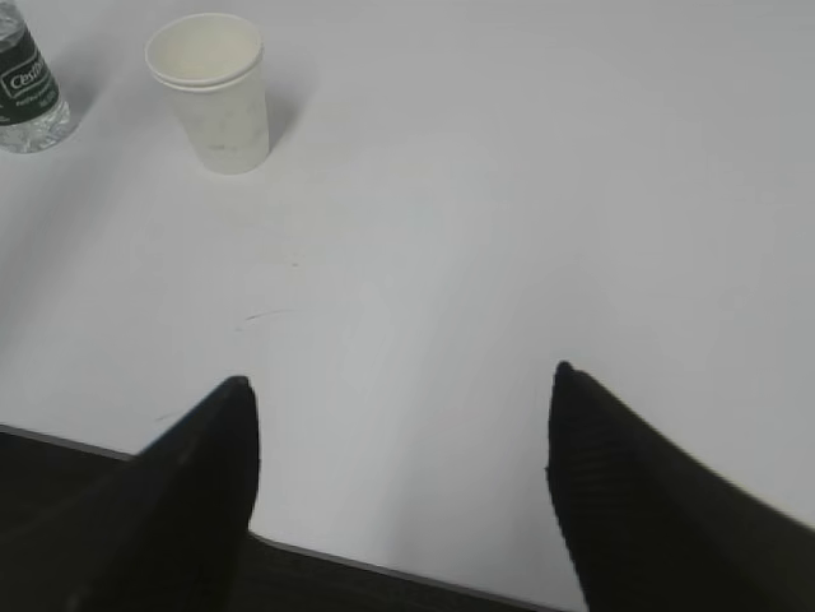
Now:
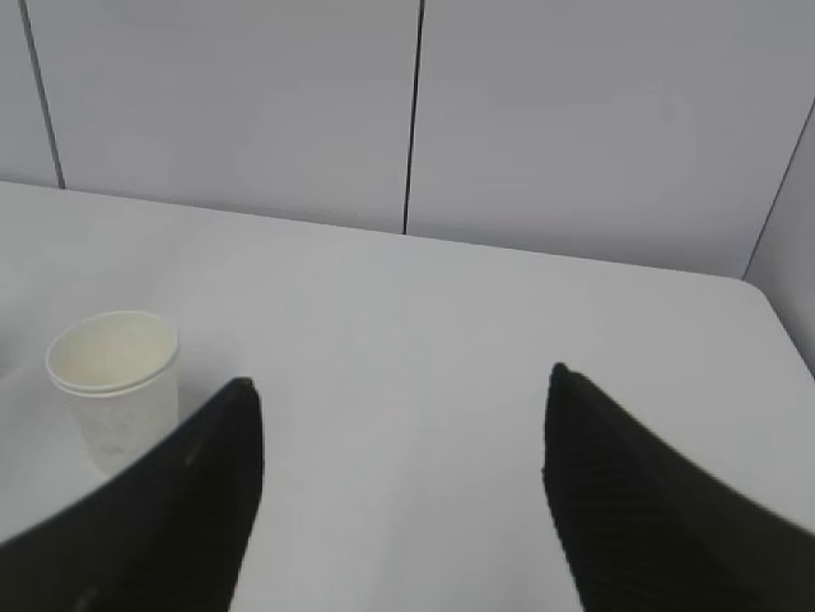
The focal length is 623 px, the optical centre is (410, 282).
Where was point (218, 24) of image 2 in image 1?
out of view
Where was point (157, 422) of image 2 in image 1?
[250, 121]
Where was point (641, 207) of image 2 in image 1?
out of view
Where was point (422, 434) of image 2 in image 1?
[491, 144]
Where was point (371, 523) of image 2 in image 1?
[443, 215]
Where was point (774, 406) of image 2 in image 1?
out of view
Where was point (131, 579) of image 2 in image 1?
on the gripper
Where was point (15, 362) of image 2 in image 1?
[112, 72]
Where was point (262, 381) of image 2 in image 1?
[339, 94]
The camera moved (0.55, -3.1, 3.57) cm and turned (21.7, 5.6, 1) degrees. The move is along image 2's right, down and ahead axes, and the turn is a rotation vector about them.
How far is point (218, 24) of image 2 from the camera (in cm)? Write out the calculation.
In image 1: out of view, so can't triangulate
Depth ≈ 62.9 cm
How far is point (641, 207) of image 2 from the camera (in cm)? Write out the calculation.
In image 1: out of view, so can't triangulate
Depth ≈ 67.7 cm
